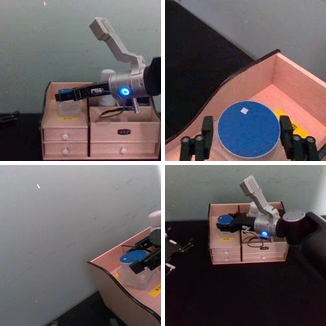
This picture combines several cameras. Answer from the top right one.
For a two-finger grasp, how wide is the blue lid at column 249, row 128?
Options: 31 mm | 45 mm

45 mm

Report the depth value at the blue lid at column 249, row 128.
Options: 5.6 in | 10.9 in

5.6 in

